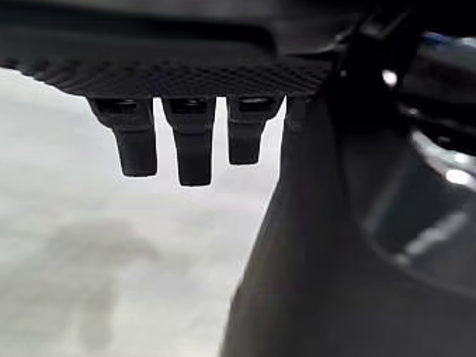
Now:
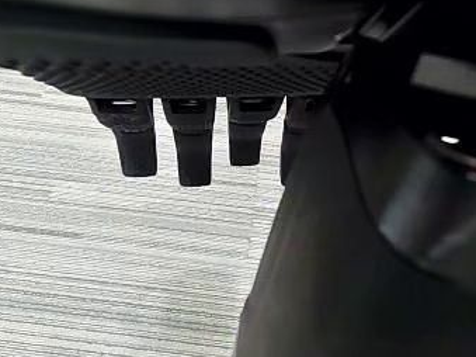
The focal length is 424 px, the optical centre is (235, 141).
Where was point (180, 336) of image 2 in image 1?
hidden
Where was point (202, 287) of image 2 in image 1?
hidden
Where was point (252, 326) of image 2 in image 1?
on the gripper
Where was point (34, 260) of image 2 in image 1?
hidden
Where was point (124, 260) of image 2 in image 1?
hidden
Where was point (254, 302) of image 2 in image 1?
on the gripper
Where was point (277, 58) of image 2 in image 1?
on the gripper
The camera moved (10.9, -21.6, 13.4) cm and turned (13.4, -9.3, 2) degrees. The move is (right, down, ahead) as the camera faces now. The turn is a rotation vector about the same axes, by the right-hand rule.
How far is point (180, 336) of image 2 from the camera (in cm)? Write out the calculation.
Same point in image 1: hidden, so can't triangulate
Depth ≈ 59.3 cm
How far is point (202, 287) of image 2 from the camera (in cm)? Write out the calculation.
Same point in image 1: hidden, so can't triangulate
Depth ≈ 62.9 cm
